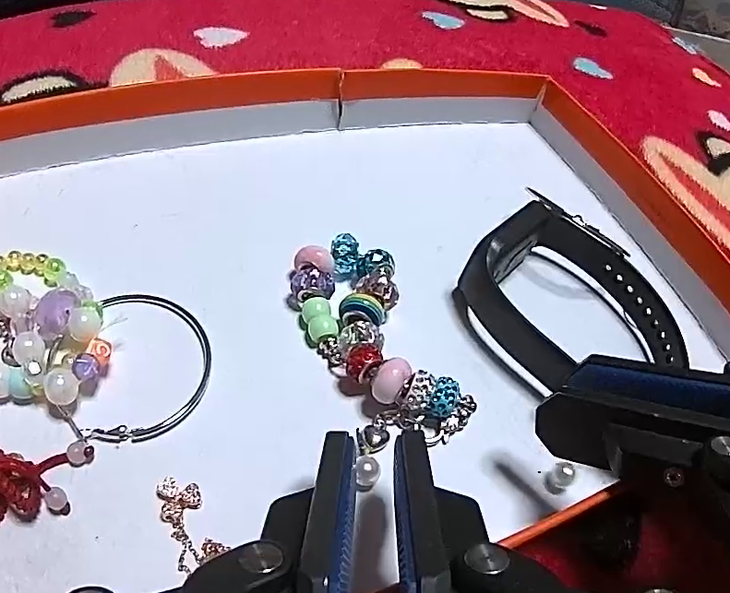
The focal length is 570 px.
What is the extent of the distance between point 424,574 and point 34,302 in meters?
0.134

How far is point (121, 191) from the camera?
0.647 feet

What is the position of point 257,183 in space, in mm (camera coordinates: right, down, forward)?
(-42, -43, 213)

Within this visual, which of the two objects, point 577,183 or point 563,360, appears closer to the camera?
point 563,360

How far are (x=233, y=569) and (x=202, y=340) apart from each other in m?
0.092

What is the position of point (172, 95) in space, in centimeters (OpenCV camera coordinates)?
(-7.6, -7.9, 20.4)

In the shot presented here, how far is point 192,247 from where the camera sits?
0.185 meters

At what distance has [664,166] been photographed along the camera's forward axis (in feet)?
0.977

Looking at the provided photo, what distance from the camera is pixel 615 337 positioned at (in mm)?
195

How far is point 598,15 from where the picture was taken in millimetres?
480

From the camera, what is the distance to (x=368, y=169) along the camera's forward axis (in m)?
0.231

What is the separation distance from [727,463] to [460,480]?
0.240 feet

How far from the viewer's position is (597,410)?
12.4 cm

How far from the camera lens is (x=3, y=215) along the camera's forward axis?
0.585 ft

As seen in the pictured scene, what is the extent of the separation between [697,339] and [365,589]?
0.167m

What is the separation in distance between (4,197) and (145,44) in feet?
0.489

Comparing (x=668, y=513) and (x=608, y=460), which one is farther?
(x=668, y=513)

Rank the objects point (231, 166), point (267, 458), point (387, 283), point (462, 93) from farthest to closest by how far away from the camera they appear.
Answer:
point (462, 93), point (231, 166), point (387, 283), point (267, 458)

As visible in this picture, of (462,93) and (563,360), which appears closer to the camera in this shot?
(563,360)

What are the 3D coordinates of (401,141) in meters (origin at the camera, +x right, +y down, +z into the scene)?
(0.017, -0.070, 0.249)

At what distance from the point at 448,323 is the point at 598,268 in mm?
67

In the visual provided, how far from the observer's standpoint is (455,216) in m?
0.222

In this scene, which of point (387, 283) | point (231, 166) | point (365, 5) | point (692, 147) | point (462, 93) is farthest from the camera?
point (365, 5)
